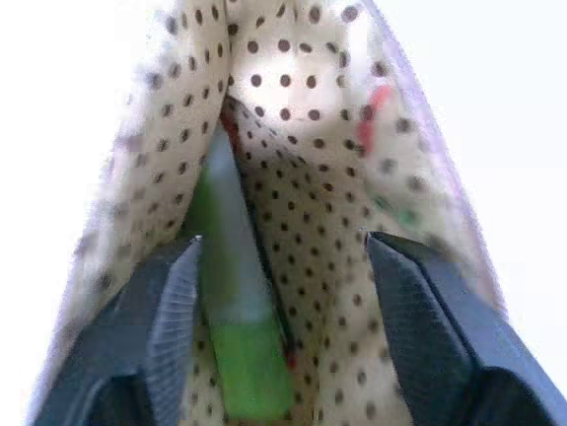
Operator: is there a green cap here
Robot: Yes.
Operator: depth of the point at (106,295)
(Unit: m)
Robot: 0.074
Operator: Estimate the distance from the camera to the point at (493,413). (Unit: m)
Robot: 0.062
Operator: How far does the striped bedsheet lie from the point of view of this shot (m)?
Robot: Striped bedsheet not found.
